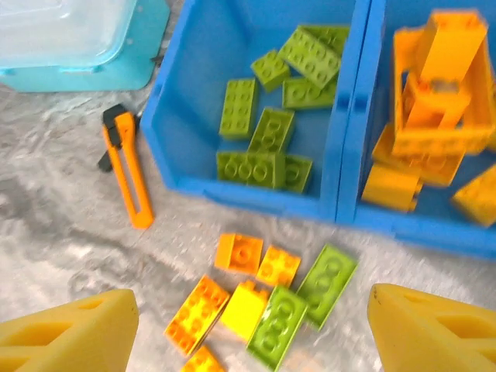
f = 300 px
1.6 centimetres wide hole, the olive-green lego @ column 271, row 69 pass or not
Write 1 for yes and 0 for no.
0
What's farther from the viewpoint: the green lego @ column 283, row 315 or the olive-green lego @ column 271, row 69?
the olive-green lego
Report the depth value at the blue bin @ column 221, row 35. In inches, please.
11.7 inches
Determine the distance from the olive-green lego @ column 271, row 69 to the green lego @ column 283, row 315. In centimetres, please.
24.1 centimetres
